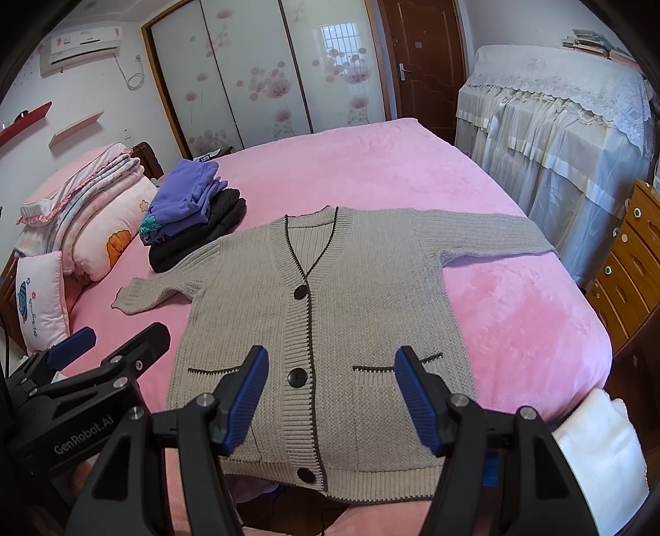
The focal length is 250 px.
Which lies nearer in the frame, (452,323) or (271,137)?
(452,323)

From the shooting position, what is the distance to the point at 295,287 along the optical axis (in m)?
0.486

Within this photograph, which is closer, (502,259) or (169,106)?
(502,259)

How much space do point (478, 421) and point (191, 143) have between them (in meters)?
2.997

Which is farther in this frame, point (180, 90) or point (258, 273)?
point (180, 90)

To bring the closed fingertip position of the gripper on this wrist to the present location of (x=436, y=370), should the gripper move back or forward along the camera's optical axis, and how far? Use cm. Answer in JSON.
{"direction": "forward", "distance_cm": 19.4}

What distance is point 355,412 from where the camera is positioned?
12.32 inches

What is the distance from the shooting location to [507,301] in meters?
0.370

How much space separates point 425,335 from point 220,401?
0.340 metres

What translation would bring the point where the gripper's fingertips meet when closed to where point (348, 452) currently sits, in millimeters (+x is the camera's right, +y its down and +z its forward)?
(23, 200, 166)

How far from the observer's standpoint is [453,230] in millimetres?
516

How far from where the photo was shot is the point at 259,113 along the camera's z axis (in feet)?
6.338

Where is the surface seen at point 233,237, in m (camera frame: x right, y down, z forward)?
(-0.265, -0.123, 0.643)

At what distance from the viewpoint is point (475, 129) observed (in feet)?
4.358

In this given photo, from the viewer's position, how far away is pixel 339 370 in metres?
0.356

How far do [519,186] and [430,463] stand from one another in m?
1.381

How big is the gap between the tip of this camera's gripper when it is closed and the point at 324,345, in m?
0.266

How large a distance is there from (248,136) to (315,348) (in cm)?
244.6

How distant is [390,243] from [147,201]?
3.940ft

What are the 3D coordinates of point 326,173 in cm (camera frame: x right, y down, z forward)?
(-1.8, -41.0, 88.6)

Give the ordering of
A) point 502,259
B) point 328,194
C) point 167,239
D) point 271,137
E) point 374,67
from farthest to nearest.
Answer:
point 271,137
point 374,67
point 328,194
point 167,239
point 502,259

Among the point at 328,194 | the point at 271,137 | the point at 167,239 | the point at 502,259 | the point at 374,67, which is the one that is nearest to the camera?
the point at 502,259

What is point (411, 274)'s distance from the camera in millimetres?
457

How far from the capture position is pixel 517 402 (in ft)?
0.854

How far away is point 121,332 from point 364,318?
640mm

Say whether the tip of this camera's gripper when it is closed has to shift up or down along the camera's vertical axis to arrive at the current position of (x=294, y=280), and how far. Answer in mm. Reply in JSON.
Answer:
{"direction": "up", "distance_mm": 41}

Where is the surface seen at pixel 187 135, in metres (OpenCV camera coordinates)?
(-1.538, -1.580, 2.028)
